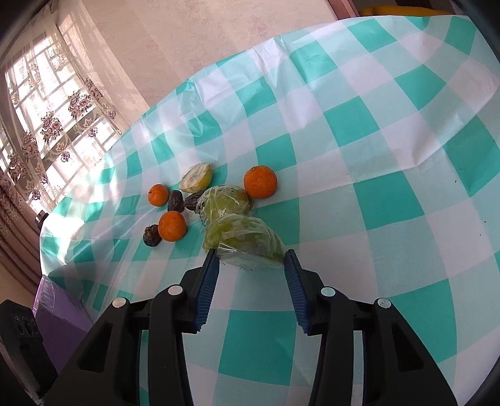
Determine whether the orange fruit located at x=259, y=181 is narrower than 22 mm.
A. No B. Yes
A
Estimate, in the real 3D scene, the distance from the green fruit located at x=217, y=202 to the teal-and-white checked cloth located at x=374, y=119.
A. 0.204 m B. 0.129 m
A
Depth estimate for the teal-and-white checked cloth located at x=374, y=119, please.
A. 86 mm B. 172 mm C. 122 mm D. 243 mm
B
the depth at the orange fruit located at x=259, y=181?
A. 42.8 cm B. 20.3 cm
B
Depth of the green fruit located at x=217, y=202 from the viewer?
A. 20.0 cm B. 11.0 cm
A
